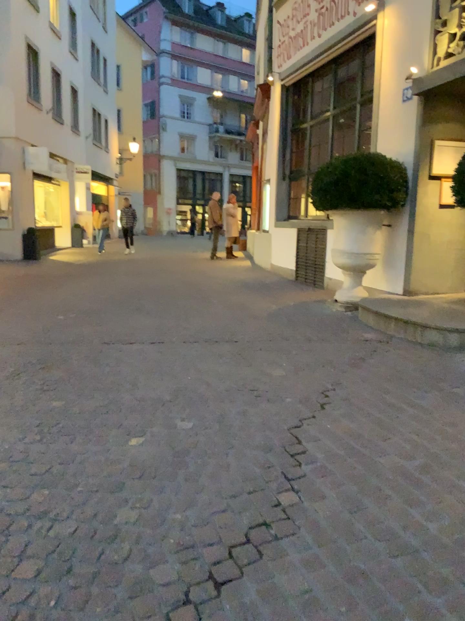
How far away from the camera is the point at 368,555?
187cm

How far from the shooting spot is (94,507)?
2.29 meters

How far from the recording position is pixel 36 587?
1.82 m

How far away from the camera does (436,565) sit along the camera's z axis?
1.79 meters

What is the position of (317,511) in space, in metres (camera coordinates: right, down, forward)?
(0.36, 0.87, 2.15)

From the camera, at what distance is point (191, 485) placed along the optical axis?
2.41 metres

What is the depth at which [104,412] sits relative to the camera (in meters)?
3.30

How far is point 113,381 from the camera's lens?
3871 millimetres

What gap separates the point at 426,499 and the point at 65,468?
1.74 m

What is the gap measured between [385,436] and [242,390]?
1.09m

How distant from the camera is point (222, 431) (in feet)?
9.66

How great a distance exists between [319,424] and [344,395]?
473mm

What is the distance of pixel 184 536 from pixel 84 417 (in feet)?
4.66

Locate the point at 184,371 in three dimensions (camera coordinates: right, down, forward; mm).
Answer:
(-369, 524, 4008)

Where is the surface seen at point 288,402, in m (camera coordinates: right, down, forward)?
(0.36, 0.63, 3.31)

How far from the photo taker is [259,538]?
2006 mm

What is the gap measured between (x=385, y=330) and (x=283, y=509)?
294 cm

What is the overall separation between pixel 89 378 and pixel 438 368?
8.59ft
